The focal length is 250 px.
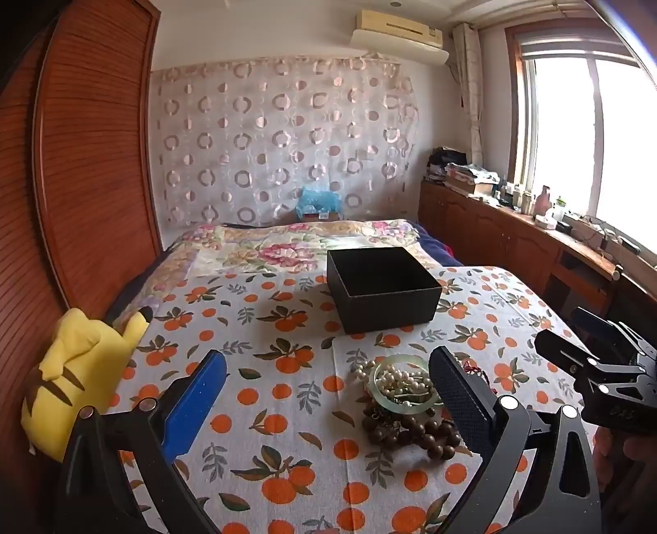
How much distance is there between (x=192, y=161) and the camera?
1.715 metres

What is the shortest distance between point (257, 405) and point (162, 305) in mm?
243

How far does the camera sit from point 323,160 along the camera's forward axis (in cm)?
196.8

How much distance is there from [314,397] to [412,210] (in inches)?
91.81

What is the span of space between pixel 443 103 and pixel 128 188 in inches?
100.04

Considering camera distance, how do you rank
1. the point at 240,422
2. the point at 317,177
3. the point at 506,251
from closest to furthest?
the point at 240,422, the point at 506,251, the point at 317,177

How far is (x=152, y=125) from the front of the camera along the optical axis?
4.764 ft

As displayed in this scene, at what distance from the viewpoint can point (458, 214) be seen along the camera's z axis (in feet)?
5.672

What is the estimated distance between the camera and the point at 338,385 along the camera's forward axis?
0.240 meters

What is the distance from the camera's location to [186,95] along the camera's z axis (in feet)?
4.638

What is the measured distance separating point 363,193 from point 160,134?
1.876 metres

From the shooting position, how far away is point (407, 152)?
197.8cm

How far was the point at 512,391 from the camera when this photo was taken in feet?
0.701

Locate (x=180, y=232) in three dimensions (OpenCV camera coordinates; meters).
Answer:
(-1.333, -0.423, 1.975)

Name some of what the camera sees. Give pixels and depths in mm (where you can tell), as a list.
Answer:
- wooden wardrobe (82,164)
- pale green bangle (400,384)
- floral quilt (267,246): 1271 mm
- yellow plush toy (78,369)
- cloth (267,369): 254 mm
- cluttered wooden counter (513,222): 1199 mm

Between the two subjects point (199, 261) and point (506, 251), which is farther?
point (506, 251)

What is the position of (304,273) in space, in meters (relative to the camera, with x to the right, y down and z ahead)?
(-0.041, -0.011, 0.430)

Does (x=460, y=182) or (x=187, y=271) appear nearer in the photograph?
(x=187, y=271)
